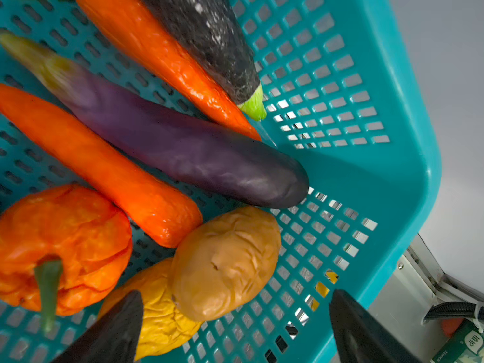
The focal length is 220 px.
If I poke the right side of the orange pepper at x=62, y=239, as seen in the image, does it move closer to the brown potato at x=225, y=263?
No.
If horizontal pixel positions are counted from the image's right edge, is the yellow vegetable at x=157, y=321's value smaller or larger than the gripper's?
Larger.
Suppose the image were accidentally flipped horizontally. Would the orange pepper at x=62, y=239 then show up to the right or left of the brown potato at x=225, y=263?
Right.
